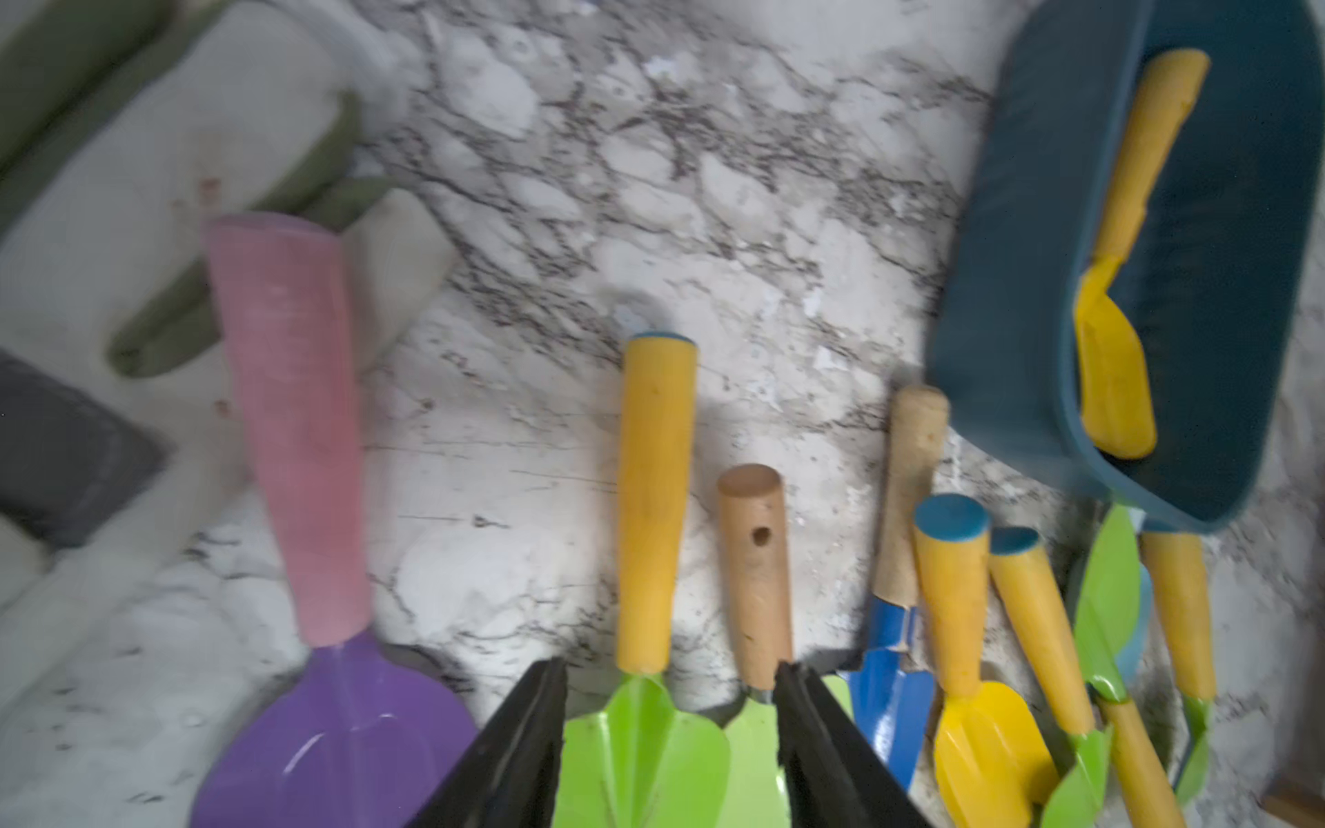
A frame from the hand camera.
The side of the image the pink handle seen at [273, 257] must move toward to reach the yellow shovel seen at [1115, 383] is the right.
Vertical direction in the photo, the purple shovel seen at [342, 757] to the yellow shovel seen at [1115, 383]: up.
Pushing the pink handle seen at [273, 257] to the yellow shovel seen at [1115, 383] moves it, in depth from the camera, farther
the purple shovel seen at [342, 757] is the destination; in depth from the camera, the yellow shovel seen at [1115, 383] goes closer
